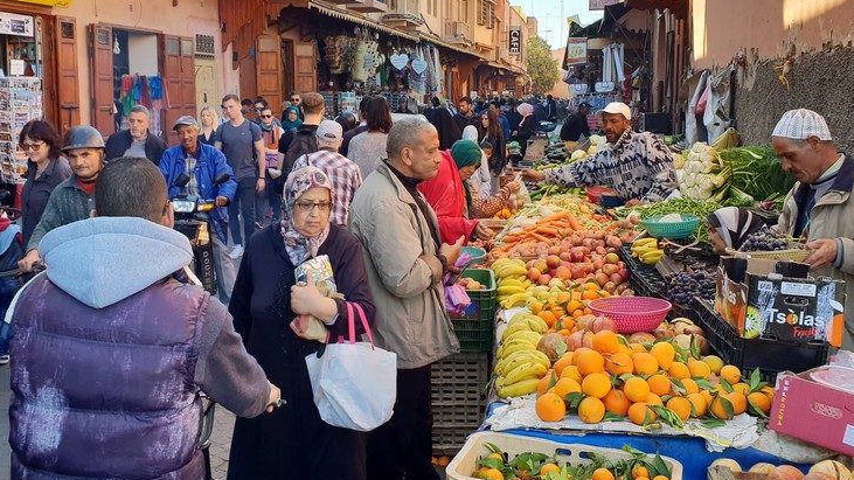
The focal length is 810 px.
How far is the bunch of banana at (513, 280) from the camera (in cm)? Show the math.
Endpoints: (510, 257), (510, 308)
Actual span ≈ 34.1 cm
Span in pixels = 308 - 257 = 51 px
Distance from the camera = focal length × actual span / span in pixels = 810 × 34.1 / 51 = 541.6 cm
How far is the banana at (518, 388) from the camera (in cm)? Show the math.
Endpoints: (496, 394), (540, 382)
Actual span ≈ 20.6 cm
Span in pixels = √((540 - 496)² + (394 - 382)²) = 46 px
Distance from the camera = focal length × actual span / span in pixels = 810 × 20.6 / 46 = 362.7 cm
